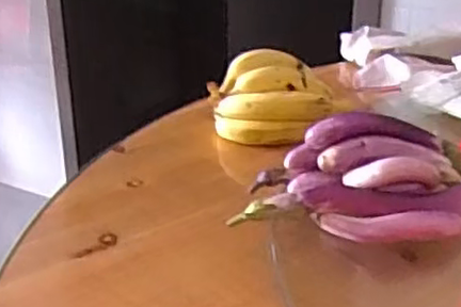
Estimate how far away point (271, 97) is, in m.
0.96
